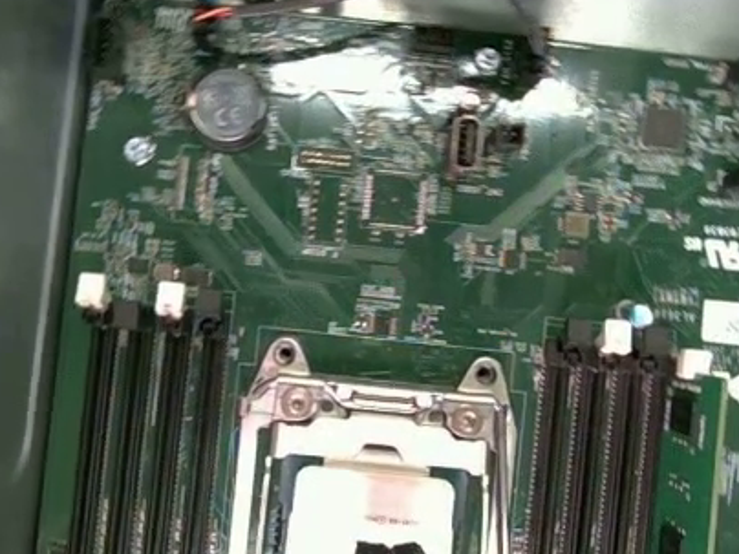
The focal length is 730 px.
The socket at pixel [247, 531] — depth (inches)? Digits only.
8
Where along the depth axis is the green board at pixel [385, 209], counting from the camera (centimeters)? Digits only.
20
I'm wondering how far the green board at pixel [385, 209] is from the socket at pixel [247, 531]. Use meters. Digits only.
0.10
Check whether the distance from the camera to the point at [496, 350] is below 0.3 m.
Yes.
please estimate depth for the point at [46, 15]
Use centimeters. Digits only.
18
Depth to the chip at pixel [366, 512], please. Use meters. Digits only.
0.19
